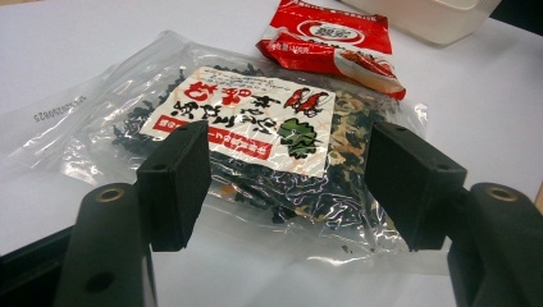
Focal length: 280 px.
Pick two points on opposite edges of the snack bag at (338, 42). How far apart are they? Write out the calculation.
Actual span ≈ 15.1 cm
Edges: (270, 23), (388, 57)
Span in pixels = √((388 - 270)² + (57 - 23)²) = 123 px
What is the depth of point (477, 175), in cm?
21.9
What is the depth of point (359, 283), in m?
0.15
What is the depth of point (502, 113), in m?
0.29
